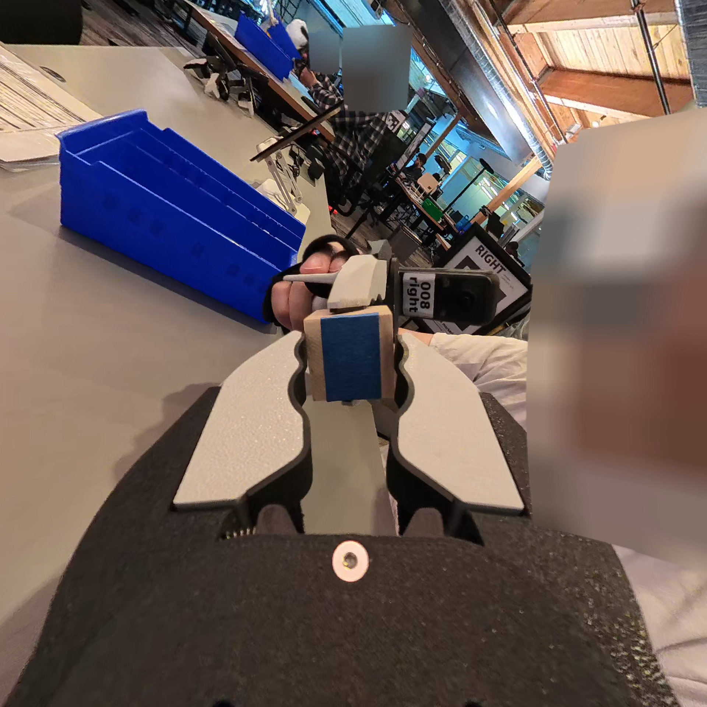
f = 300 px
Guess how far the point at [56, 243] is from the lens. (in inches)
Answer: 12.8 in
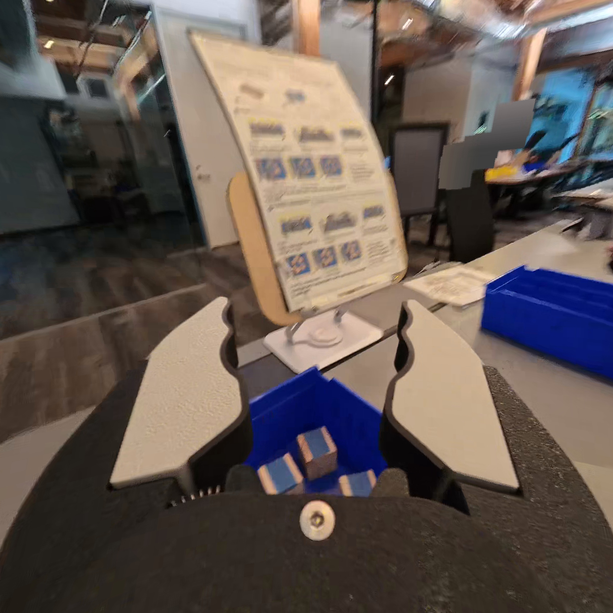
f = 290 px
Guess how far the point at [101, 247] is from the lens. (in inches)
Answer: 175.5 in
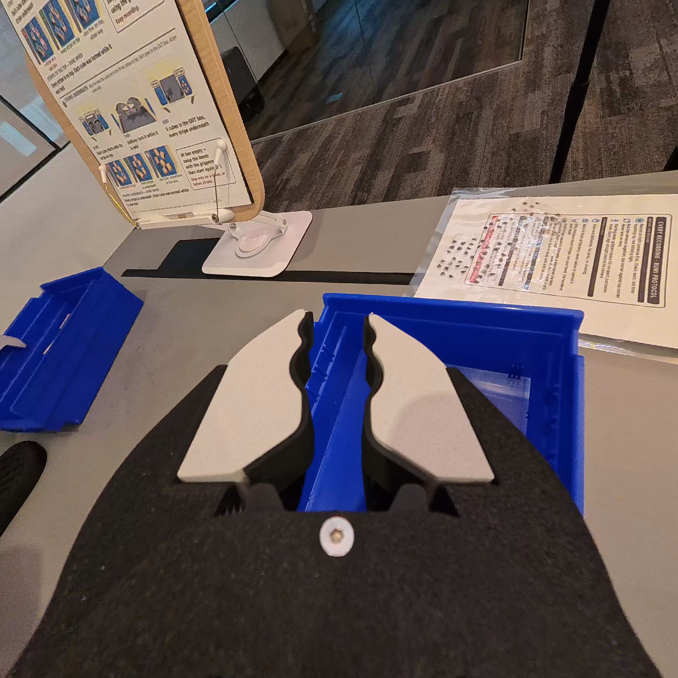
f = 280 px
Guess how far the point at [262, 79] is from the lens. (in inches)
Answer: 162.1 in
